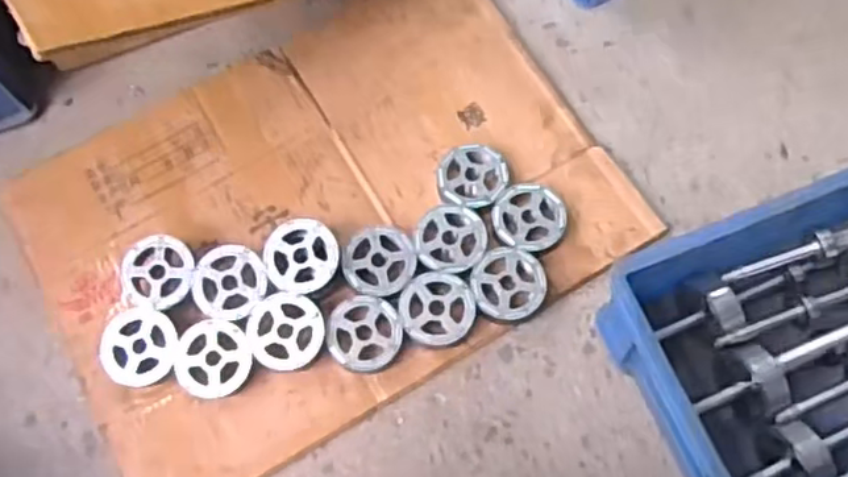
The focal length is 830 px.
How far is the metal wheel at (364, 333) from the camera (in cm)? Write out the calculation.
Edges: (364, 295), (364, 372)
Real size: about 8.0 cm
Size in pixels = 372 - 295 = 77 px
Distance = focal length * real size / size in pixels = 830 * 8.0 / 77 = 86.2 cm
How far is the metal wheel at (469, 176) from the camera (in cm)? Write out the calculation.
Edges: (436, 176), (510, 176)
Real size: about 8.2 cm
Size in pixels = 510 - 436 = 74 px
Distance = focal length * real size / size in pixels = 830 * 8.2 / 74 = 92.0 cm
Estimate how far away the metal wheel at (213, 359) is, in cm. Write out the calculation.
Edges: (213, 319), (213, 399)
Real size: about 8.2 cm
Size in pixels = 399 - 319 = 80 px
Distance = focal length * real size / size in pixels = 830 * 8.2 / 80 = 85.1 cm
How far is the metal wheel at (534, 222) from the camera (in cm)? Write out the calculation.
Edges: (490, 217), (568, 217)
Real size: about 8.4 cm
Size in pixels = 568 - 490 = 78 px
Distance = focal length * real size / size in pixels = 830 * 8.4 / 78 = 89.4 cm
